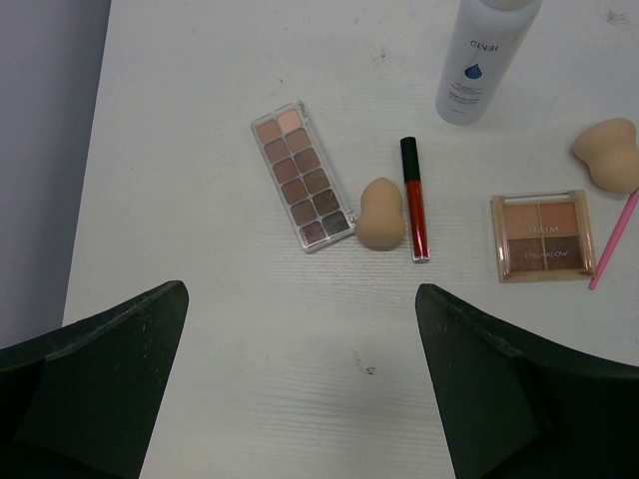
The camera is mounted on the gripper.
From the gripper's fingertips, what is the position of the long eyeshadow palette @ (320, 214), in mm? Axes: x right, y down, z forward.
(10, -44, 180)
camera frame is x right, y down, z forward. where is the red lip tube, in mm?
(78, -84, 320)
How far is the white bottle from the closed-fingertip point along each camera axis (x right, y down, z forward)? Report x, y, z in mm, measured from the fingertips.
(103, -138, 64)
